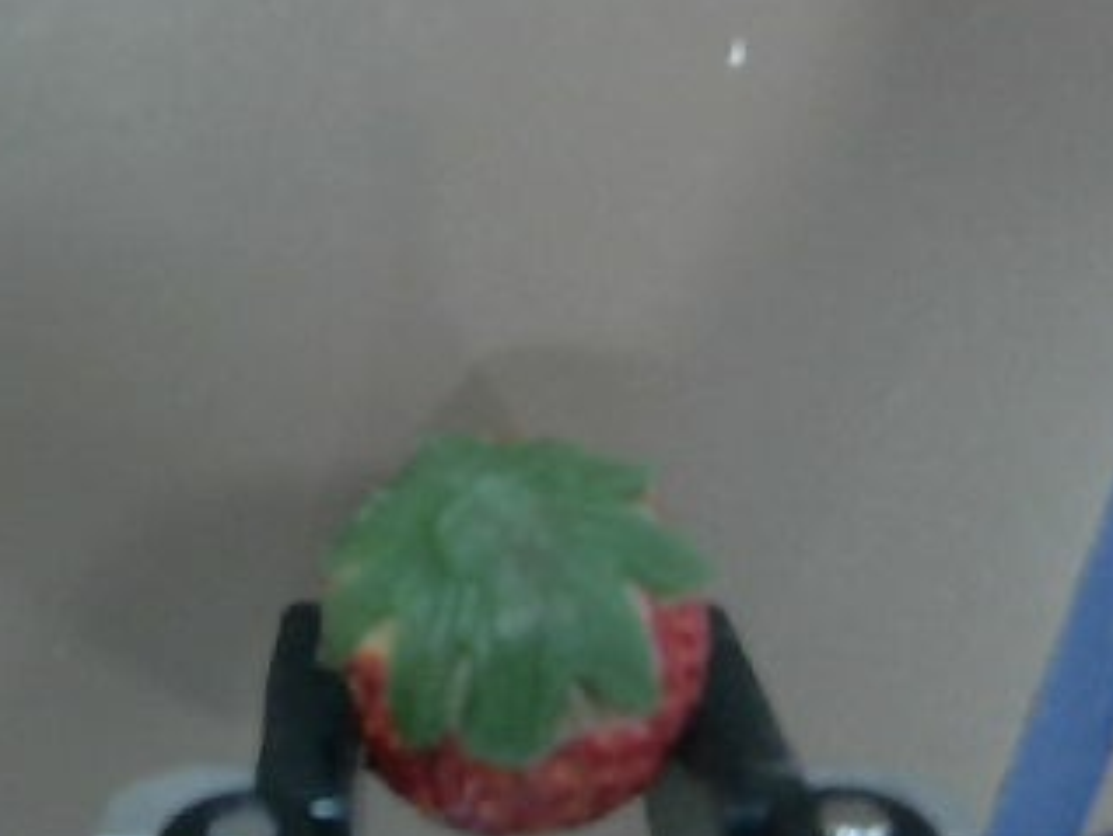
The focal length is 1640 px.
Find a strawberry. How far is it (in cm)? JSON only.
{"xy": [512, 624], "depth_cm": 12.9}
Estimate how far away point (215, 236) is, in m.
0.143
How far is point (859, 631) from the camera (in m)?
0.158
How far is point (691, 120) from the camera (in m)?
0.140
